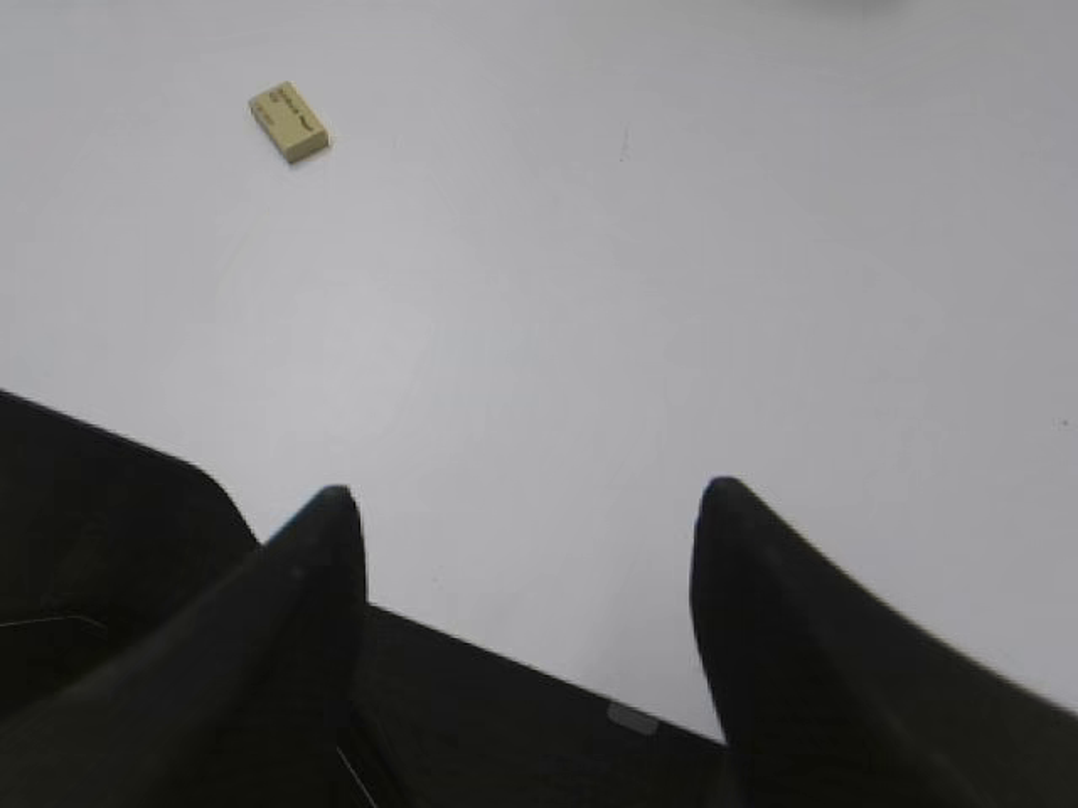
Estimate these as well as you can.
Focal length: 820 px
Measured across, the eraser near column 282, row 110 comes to 2.2 cm.
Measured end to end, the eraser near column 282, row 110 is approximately 3.4 cm.
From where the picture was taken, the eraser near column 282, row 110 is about 36.6 cm away.
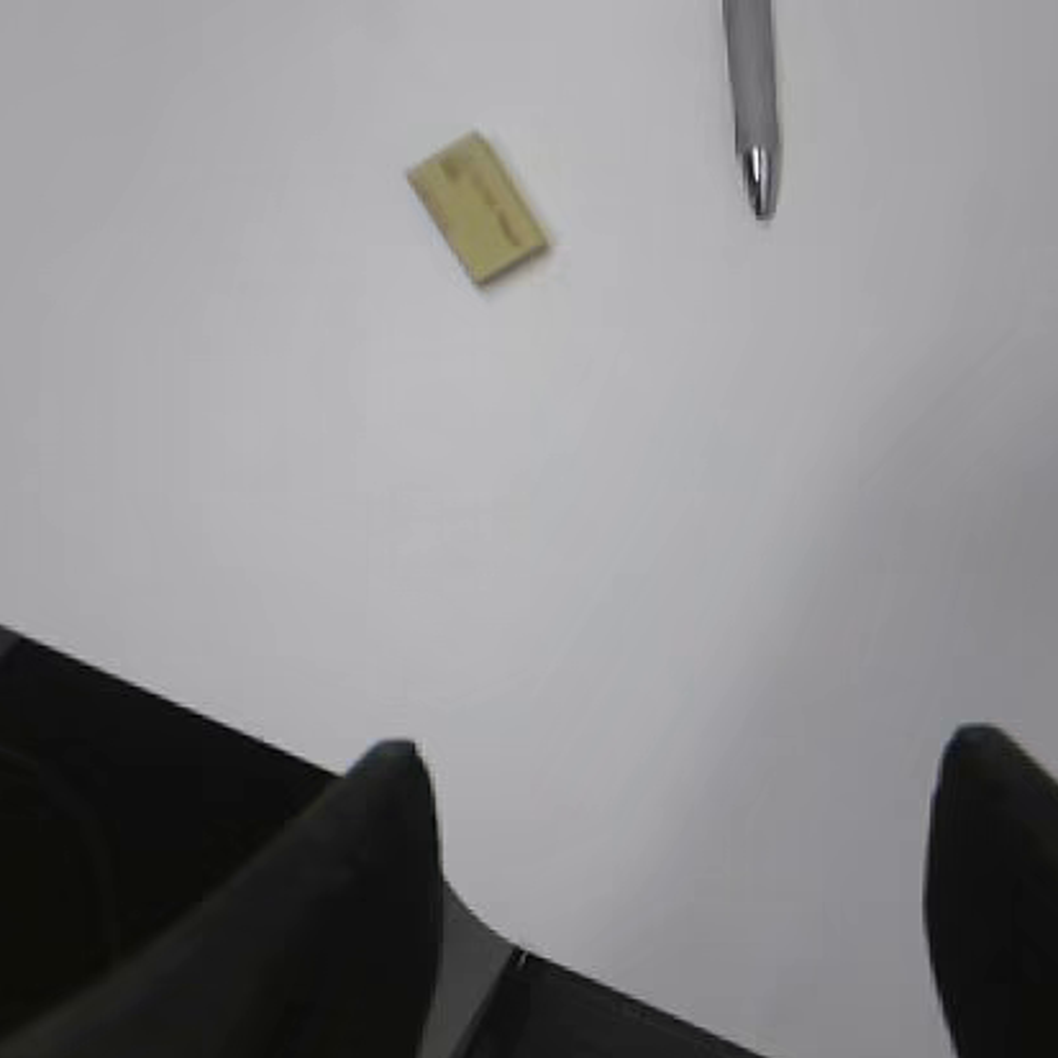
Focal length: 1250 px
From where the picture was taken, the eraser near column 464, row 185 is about 30.7 cm away.
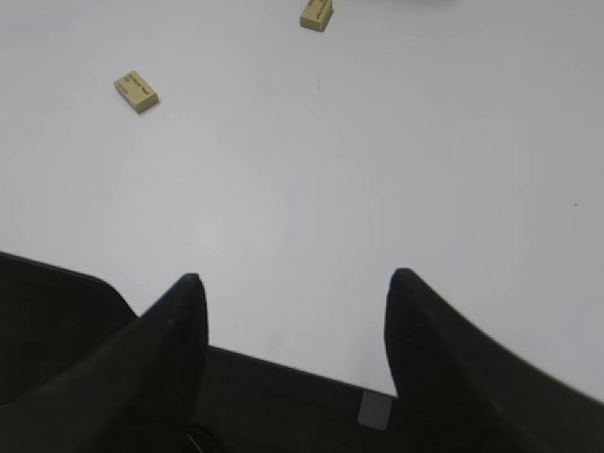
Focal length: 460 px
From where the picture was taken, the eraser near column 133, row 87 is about 38.0 cm away.
